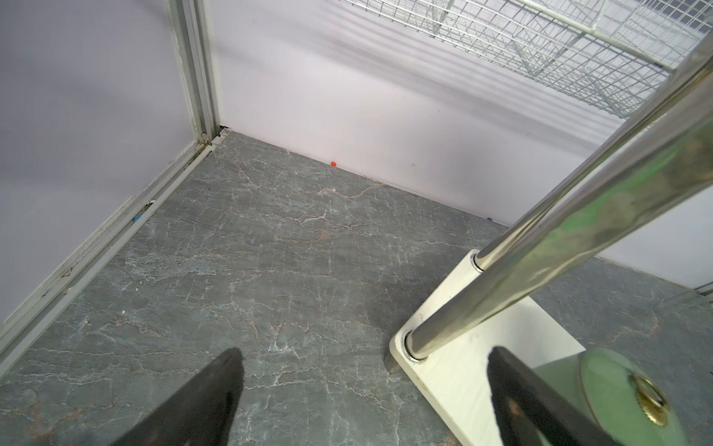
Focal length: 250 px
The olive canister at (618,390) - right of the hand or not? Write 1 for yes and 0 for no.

1

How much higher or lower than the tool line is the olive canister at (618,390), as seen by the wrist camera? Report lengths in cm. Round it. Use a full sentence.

According to the wrist camera, the olive canister at (618,390) sits relative to the claw's center line at 10 cm down.

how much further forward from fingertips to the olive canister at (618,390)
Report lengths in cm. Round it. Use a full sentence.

Depth-wise, along the approach, the olive canister at (618,390) lies in front of the fingers by 5 cm.

